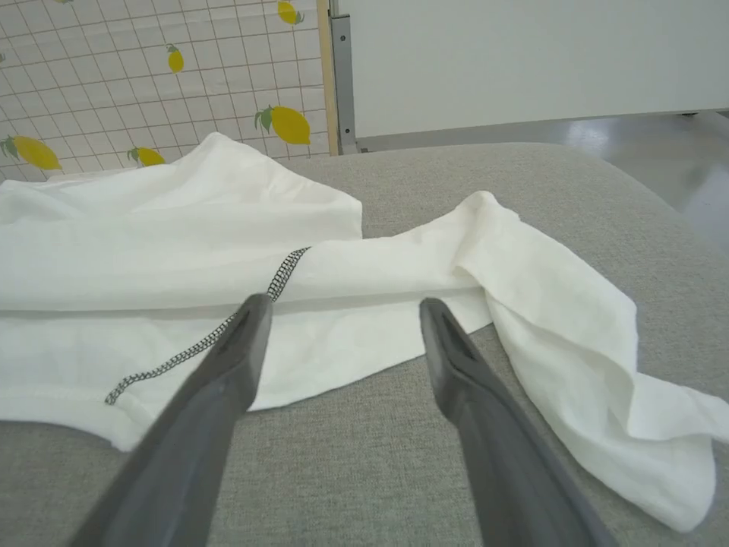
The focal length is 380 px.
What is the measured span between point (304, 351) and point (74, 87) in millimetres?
876

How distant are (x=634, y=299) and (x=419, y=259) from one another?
13.8 cm

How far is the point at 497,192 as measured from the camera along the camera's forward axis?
0.322 m

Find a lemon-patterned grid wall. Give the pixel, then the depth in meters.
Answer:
[73, 76], 0.689 meters

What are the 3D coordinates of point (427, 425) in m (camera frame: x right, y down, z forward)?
(0.028, 0.067, 0.169)

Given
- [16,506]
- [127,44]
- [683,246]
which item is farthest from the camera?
[127,44]

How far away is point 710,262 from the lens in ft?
0.914

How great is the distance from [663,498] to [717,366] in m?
0.098

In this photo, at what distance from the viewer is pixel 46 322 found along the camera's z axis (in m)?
0.205

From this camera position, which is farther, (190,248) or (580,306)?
(190,248)

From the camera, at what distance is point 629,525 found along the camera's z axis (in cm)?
15.3

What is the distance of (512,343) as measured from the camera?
0.195 meters

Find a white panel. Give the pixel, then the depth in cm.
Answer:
(544,61), 96.6 cm

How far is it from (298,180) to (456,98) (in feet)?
2.749

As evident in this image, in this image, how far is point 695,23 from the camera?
947 mm

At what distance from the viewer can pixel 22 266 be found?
20.5cm

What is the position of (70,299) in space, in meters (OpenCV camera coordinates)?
(-0.169, 0.015, 0.199)

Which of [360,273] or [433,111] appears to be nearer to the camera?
[360,273]

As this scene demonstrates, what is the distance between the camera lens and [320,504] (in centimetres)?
14.6
